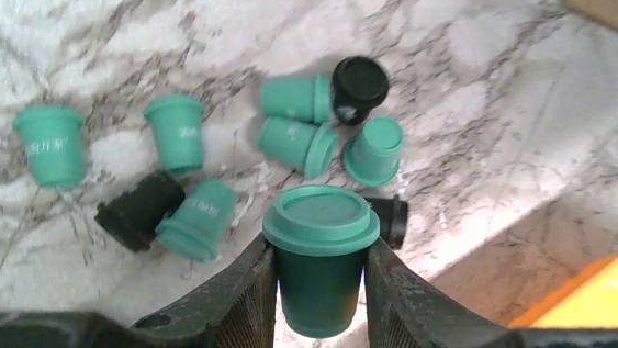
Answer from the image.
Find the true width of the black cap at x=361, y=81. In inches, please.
It's about 1.5 inches across.
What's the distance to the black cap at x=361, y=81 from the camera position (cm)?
Its depth is about 25.9 centimeters.
